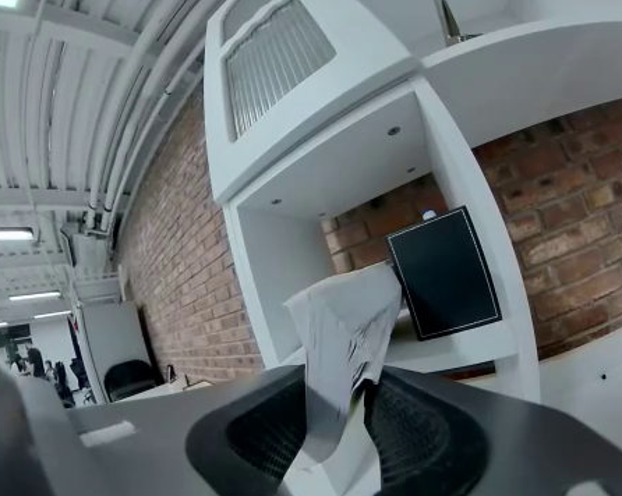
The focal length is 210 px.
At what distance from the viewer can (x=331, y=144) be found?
21.5 cm

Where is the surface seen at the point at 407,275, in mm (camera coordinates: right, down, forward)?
(98, 27, 199)

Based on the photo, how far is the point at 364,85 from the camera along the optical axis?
0.17 metres

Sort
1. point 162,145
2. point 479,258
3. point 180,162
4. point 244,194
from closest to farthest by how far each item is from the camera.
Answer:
point 479,258 → point 244,194 → point 180,162 → point 162,145

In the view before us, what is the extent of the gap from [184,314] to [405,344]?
4.106 ft

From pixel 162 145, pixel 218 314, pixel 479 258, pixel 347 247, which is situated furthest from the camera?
pixel 162 145

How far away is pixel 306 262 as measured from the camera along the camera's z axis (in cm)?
37.0

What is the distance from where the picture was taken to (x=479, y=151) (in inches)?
13.44

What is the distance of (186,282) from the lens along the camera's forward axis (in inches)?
41.96

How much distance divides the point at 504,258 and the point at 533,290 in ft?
1.13

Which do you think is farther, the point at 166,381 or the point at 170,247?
the point at 166,381

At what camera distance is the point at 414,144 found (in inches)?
9.51

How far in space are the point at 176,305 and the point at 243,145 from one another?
1.26 m

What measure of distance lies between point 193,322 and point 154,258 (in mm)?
706

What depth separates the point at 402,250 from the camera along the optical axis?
0.668ft

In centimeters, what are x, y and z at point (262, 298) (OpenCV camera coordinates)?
(-6.3, 6.5, 26.7)

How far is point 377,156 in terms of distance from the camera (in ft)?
0.84

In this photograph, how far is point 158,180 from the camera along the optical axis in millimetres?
1374

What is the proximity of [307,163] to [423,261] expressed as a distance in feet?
0.55

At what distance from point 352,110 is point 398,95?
0.05 m

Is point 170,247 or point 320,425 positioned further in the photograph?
point 170,247

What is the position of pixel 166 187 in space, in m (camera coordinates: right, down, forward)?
(-0.946, -0.399, 1.252)

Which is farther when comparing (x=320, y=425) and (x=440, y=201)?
(x=440, y=201)
